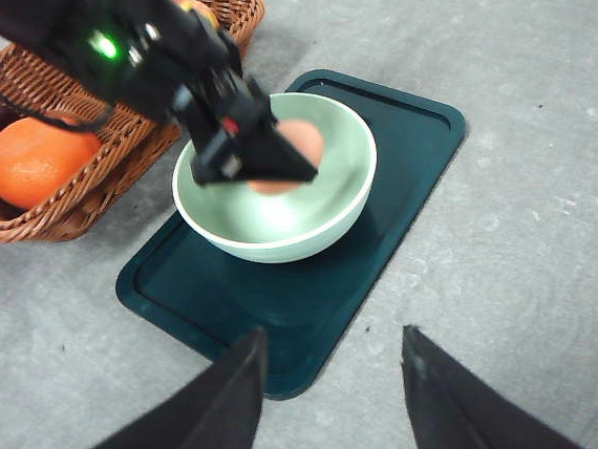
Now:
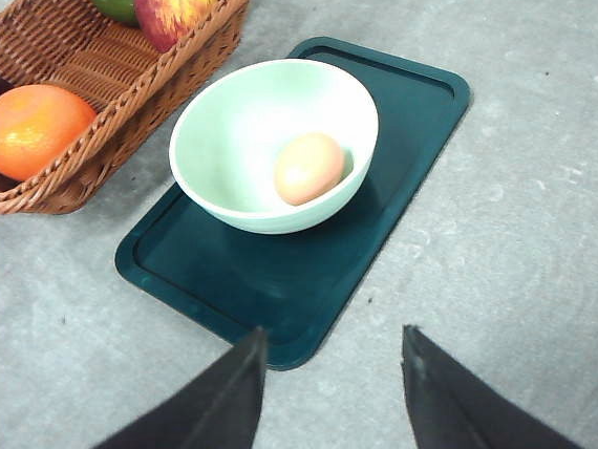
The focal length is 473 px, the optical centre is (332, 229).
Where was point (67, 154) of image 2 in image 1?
[72, 184]
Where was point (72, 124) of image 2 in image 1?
[78, 154]
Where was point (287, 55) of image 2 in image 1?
[288, 86]
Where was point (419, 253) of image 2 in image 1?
[416, 282]
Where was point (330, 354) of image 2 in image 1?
[328, 383]
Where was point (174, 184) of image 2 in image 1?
[175, 212]
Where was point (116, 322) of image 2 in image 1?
[116, 350]
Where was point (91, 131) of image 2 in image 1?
[96, 161]
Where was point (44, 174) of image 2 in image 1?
[48, 203]
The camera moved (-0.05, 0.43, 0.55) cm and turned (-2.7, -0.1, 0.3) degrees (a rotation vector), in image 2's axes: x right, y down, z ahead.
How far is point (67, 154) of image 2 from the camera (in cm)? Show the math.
In image 1: (72, 184)
Lens distortion: small
Corrected for the turn = (72, 184) rotated by (2.7, 0.1, -0.3) degrees = (71, 163)
Parallax in y = 163 - 154 = 9 px, too small to triangulate
Depth by eye ≈ 31.1 cm
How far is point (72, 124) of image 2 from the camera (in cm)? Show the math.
In image 1: (78, 154)
Lens distortion: small
Corrected for the turn = (78, 154) rotated by (2.7, 0.1, -0.3) degrees = (76, 132)
Parallax in y = 132 - 124 = 8 px, too small to triangulate
Depth by eye ≈ 33.8 cm
